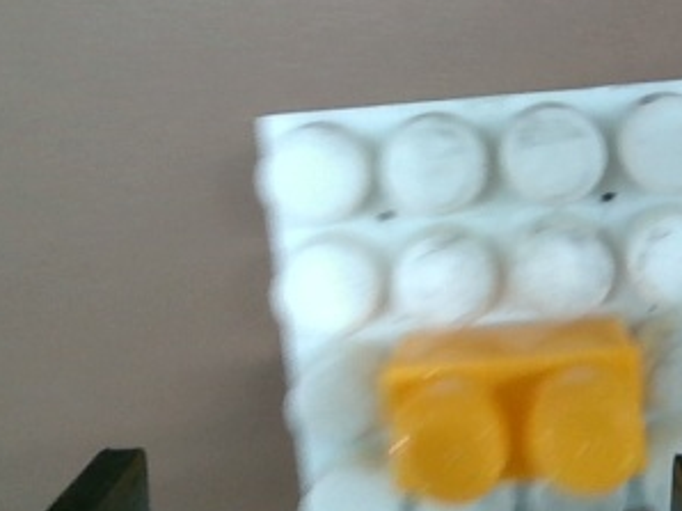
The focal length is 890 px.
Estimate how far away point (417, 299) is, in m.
0.238
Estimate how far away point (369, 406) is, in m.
0.242
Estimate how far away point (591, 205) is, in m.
0.252
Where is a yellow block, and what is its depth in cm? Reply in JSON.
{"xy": [511, 402], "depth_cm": 20.9}
